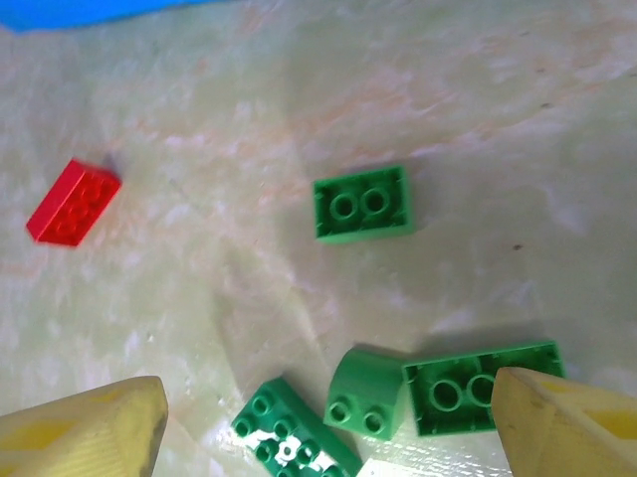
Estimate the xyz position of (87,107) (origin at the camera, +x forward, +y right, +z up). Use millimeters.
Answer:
(319, -194, 109)

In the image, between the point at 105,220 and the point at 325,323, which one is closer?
the point at 325,323

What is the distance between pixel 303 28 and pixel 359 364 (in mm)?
210

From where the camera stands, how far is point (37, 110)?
1.126 ft

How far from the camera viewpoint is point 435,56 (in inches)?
8.44

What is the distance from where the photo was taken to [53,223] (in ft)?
0.884

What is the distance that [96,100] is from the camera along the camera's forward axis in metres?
0.316

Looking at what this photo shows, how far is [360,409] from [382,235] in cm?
8.4

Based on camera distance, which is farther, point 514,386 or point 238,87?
point 238,87

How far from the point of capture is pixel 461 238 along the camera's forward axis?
19.5cm

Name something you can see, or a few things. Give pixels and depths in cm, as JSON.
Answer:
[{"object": "curved green brick", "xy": [368, 397], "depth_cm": 17.2}]

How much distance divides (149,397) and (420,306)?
0.142 metres

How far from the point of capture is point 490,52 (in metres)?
0.203

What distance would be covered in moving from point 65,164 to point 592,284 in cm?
37.4

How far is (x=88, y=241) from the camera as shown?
29.4cm

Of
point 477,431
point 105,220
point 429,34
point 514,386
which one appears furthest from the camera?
point 105,220

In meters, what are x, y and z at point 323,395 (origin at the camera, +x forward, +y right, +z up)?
(0.209, 0.001, -0.084)

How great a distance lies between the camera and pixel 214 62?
0.898 ft
